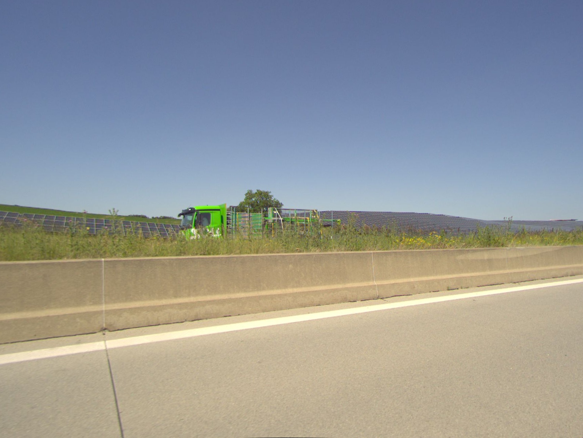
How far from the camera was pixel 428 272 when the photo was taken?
8379 mm

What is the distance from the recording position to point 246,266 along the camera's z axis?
20.0ft

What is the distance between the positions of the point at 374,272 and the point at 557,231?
10.9 metres

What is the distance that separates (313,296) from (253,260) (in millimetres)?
1318

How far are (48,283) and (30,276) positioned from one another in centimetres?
22

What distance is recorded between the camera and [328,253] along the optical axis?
22.8 feet

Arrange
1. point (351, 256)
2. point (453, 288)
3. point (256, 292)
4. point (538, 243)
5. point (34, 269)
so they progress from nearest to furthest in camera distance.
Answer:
point (34, 269) < point (256, 292) < point (351, 256) < point (453, 288) < point (538, 243)

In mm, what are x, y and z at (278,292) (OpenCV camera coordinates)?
(-222, 1230, 6205)

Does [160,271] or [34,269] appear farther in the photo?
[160,271]

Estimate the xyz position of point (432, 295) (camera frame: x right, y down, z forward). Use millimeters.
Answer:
(2909, 1509, 7409)

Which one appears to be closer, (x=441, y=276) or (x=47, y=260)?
(x=47, y=260)

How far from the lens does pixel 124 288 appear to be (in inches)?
198

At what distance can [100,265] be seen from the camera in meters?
4.91

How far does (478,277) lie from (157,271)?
787 cm

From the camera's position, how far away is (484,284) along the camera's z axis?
29.3 ft

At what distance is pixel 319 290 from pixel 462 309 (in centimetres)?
252

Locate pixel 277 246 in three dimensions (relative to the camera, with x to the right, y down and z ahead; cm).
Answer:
(-28, 52, 697)

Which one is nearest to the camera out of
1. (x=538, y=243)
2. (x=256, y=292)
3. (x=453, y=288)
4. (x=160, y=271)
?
(x=160, y=271)

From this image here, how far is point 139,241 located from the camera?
7.10 m

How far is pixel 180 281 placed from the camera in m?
5.47

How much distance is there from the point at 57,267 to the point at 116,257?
71 cm

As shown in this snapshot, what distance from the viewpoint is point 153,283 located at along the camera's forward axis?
17.3 ft

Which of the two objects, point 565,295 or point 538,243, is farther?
point 538,243
